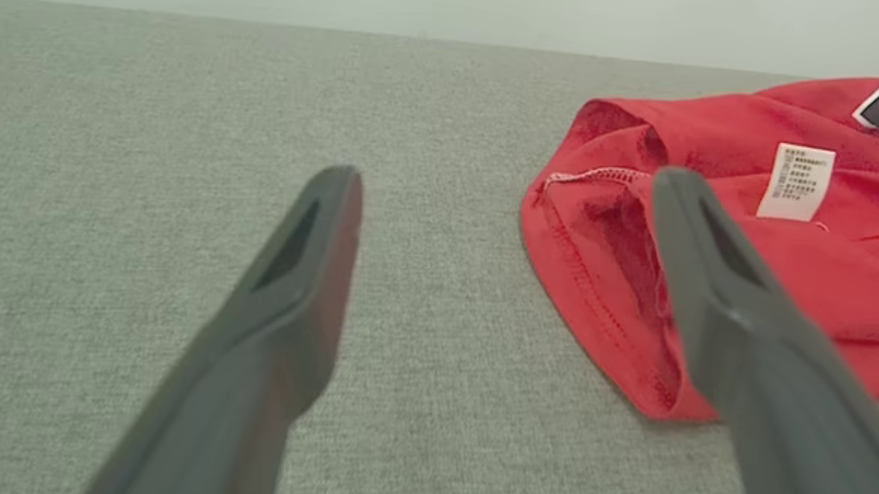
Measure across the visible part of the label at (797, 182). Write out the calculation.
True span ≈ 2.9 cm
Edges: (786, 217), (809, 147)
Span in the image = √((809 − 786)² + (217 − 147)²) = 74 px
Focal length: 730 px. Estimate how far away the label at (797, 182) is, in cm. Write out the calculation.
Distance from the camera = focal length × true span ÷ span in the image = 730 × 2.9 ÷ 74 = 28.6 cm
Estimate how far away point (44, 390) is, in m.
0.20
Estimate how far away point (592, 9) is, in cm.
67.3
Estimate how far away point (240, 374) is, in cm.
7.3
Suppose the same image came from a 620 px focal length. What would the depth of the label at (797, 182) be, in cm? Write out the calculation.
Distance from the camera = focal length × true span ÷ span in the image = 620 × 2.9 ÷ 74 = 24.3 cm
